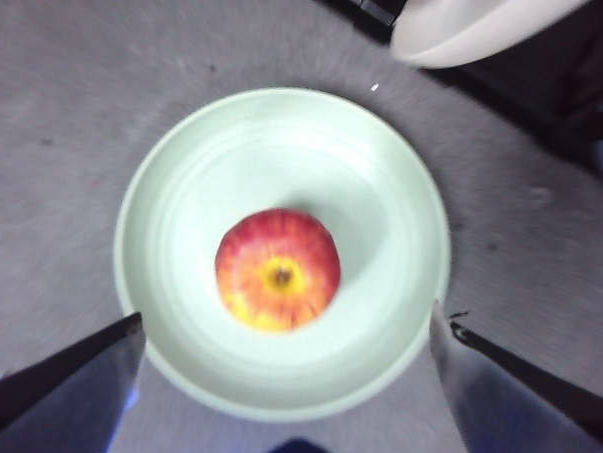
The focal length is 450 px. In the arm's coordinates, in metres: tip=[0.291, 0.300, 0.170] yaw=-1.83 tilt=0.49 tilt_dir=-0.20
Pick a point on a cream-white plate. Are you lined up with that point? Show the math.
Cream-white plate: at (473, 24)
Going straight down, the gripper lands at: (295, 311)
Offset right in the image ~ 0.066 m
Offset up in the image ~ 0.110 m
Image right, in the arm's axes = (cos(yaw), sin(yaw)) = (cos(-1.83), sin(-1.83)) = (-0.256, -0.967)
Image up, in the arm's axes = (-sin(yaw), cos(yaw)) = (0.967, -0.256)
Move = offset right * image right + offset up * image up = 0.066 * (-0.256, -0.967) + 0.110 * (0.967, -0.256) = (0.089, -0.092) m
New position = tip + move = (0.291, 0.300) + (0.089, -0.092) = (0.380, 0.208) m
Distance to move = sqrt(0.089**2 + (-0.092)**2) = 0.128 m
Lined up (within 0.02 m)? 0.128 >= 0.02, so no
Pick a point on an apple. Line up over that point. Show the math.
Apple: at (279, 268)
Going straight down, the gripper lands at: (295, 311)
Offset right in the image ~ -0.008 m
Offset up in the image ~ 0.022 m
Image right, in the arm's axes = (cos(yaw), sin(yaw)) = (cos(-1.83), sin(-1.83)) = (-0.256, -0.967)
Image up, in the arm's axes = (-sin(yaw), cos(yaw)) = (0.967, -0.256)
Move = offset right * image right + offset up * image up = -0.008 * (-0.256, -0.967) + 0.022 * (0.967, -0.256) = (0.023, 0.002) m
New position = tip + move = (0.291, 0.300) + (0.023, 0.002) = (0.314, 0.302) m
Distance to move = sqrt(0.023**2 + 0.002**2) = 0.023 m
Already lined up (within 0.02 m)? 0.023 >= 0.02, so no
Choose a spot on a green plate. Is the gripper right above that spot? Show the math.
Green plate: at (195, 170)
Going straight down, the gripper lands at: (295, 311)
Offset right in the image ~ -0.066 m
Offset up in the image ~ 0.087 m
Image right, in the arm's axes = (cos(yaw), sin(yaw)) = (cos(-1.83), sin(-1.83)) = (-0.256, -0.967)
Image up, in the arm's axes = (-sin(yaw), cos(yaw)) = (0.967, -0.256)
Move = offset right * image right + offset up * image up = -0.066 * (-0.256, -0.967) + 0.087 * (0.967, -0.256) = (0.101, 0.042) m
New position = tip + move = (0.291, 0.300) + (0.101, 0.042) = (0.392, 0.342) m
Distance to move = sqrt(0.101**2 + 0.042**2) = 0.109 m
Lined up (within 0.02 m)? 0.109 >= 0.02, so no
